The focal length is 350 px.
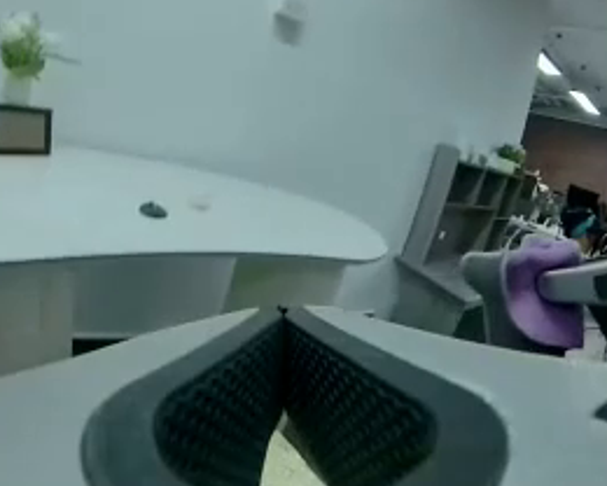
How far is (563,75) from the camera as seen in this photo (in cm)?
327.0

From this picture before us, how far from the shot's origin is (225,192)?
3.052 ft

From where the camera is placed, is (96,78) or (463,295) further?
(463,295)

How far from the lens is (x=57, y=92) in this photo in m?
0.741

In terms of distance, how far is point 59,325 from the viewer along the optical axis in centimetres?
62.1

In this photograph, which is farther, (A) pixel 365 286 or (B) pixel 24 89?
(A) pixel 365 286

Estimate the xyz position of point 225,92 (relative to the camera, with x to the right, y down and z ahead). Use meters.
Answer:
(-0.238, -0.453, 0.983)

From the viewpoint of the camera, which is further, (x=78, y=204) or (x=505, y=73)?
(x=505, y=73)

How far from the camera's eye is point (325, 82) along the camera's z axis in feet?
3.752

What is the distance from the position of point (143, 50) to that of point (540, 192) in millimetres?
3983

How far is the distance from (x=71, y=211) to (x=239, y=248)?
0.333 metres

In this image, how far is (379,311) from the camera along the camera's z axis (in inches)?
77.36

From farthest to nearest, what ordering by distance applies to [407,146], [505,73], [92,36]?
[505,73], [407,146], [92,36]

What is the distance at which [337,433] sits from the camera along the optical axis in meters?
0.099

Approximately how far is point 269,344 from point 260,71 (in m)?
1.066

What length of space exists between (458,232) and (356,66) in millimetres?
1239

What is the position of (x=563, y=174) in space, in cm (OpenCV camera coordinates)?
(349.2, -72.7, 416.7)

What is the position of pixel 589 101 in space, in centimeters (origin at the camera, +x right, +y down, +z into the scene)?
(353.5, -147.3, 346.7)

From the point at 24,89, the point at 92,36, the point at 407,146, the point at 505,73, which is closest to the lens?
the point at 24,89

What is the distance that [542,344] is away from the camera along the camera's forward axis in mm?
256

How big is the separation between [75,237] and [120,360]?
1.835 feet

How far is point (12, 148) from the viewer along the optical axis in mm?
648

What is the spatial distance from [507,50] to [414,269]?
4.311 feet
